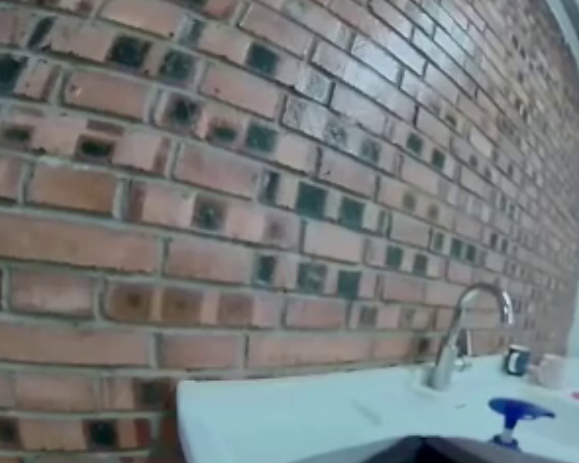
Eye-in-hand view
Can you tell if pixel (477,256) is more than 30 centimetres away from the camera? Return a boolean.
true

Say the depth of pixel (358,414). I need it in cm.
41.5 centimetres

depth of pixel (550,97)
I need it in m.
0.866 metres

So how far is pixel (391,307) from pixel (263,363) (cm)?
26.6 centimetres

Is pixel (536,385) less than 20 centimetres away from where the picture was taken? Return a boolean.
false

